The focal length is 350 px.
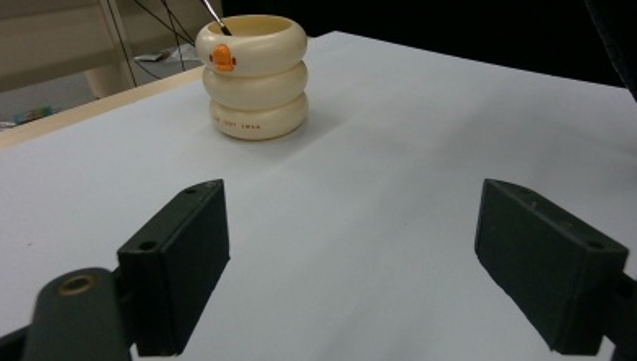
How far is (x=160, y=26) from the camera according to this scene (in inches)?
58.53

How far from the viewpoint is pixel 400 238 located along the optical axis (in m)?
0.25

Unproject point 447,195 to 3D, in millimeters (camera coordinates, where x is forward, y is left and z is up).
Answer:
(284, -105, -12)

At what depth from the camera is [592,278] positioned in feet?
0.22

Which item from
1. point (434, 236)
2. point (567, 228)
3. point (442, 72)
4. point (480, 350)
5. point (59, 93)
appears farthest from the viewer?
point (59, 93)

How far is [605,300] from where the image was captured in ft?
0.22

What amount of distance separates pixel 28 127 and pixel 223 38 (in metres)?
0.30

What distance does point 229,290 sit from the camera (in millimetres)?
216

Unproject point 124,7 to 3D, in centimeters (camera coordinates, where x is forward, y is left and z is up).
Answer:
(139.4, 77.1, 68.8)

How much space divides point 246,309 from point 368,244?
0.297 feet

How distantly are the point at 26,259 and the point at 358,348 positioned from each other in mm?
222

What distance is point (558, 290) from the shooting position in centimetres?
7.3

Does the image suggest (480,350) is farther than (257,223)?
No

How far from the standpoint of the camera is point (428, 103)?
16.43 inches

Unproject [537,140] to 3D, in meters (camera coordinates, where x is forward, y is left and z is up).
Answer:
(0.350, -0.221, 0.040)

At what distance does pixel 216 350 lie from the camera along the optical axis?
186 millimetres

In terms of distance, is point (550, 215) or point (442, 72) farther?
point (442, 72)

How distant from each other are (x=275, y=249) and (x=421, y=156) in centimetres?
16.9

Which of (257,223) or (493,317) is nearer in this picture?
(493,317)

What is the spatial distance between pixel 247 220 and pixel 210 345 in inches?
3.76

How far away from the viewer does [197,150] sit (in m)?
0.34

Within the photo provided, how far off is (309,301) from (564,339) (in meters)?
0.15

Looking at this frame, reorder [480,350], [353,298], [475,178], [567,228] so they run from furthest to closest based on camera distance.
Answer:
[475,178], [353,298], [480,350], [567,228]
